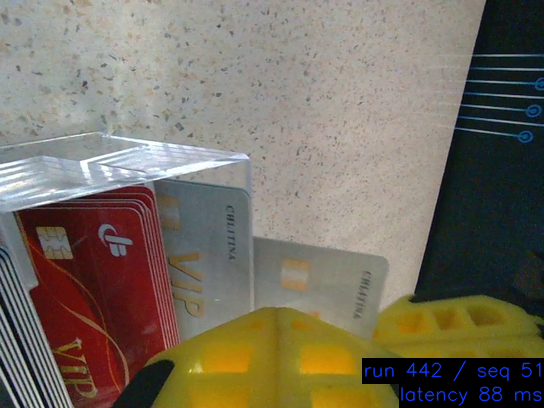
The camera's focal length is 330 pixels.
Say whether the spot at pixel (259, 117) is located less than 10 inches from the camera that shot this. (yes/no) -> Yes.
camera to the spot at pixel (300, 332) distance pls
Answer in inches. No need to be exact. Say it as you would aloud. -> Three inches.
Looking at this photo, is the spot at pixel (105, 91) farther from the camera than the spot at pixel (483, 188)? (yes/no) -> No.
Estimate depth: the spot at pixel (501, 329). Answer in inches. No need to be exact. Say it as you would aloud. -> Four inches.
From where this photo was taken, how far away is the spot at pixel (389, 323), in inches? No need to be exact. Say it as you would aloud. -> Five inches.
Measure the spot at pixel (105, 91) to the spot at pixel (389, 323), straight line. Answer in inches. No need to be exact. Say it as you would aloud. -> Six inches.
